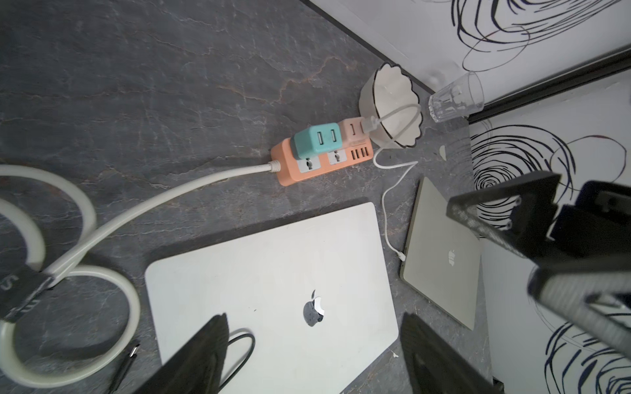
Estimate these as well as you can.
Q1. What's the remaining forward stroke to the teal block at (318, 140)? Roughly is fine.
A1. About 17 cm along the axis.

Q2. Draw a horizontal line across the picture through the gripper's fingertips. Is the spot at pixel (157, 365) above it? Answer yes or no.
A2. No.

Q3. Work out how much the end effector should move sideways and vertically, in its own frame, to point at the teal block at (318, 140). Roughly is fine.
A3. The gripper should go 1 cm to the right and 4 cm up.

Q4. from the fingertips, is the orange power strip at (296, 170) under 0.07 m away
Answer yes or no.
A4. no

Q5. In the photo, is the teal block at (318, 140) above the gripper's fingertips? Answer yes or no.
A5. Yes.

